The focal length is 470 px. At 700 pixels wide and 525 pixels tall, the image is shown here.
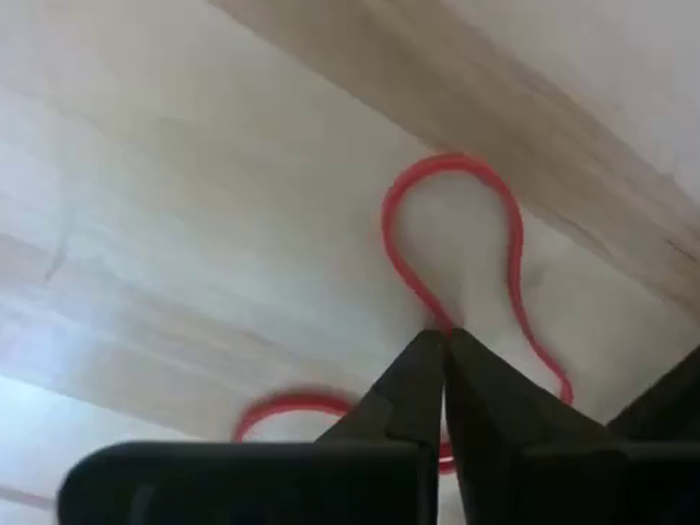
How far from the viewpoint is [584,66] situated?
3.00 inches

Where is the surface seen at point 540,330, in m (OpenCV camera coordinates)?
(0.043, 0.015, 0.103)

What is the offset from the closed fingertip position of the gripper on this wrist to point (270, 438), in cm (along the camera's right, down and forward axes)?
(-4.0, 2.3, 0.9)

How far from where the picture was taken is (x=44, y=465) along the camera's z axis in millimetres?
117

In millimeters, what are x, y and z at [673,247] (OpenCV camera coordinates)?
(68, -3, 94)

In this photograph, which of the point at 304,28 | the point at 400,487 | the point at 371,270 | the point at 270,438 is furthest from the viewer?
the point at 270,438

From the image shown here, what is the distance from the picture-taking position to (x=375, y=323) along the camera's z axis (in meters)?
0.100

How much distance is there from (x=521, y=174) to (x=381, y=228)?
0.028 m

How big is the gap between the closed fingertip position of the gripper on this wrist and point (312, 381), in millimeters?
30

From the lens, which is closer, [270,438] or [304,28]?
[304,28]

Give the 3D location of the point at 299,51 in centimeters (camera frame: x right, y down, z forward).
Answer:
(-0.8, -3.3, 7.4)

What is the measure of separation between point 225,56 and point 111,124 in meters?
0.022

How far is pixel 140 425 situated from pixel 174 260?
0.046 m

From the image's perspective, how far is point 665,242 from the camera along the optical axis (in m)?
0.093

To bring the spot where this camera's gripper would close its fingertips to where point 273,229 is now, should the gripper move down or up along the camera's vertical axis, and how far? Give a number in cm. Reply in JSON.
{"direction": "up", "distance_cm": 2.5}

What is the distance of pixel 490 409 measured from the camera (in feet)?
0.220

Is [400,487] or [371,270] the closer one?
[400,487]

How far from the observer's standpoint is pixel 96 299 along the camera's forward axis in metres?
0.095

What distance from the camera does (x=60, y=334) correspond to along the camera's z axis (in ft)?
0.324

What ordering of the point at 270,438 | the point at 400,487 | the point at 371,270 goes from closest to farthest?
the point at 400,487
the point at 371,270
the point at 270,438

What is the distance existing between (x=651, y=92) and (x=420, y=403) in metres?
0.067

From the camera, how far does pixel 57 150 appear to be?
0.081m

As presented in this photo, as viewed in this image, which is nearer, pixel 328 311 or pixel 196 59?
pixel 196 59

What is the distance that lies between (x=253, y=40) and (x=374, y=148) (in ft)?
0.082

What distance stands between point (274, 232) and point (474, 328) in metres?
0.048

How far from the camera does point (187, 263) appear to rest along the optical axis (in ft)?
0.301

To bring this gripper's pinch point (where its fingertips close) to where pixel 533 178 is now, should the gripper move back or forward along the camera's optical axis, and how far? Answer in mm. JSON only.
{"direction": "back", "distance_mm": 22}
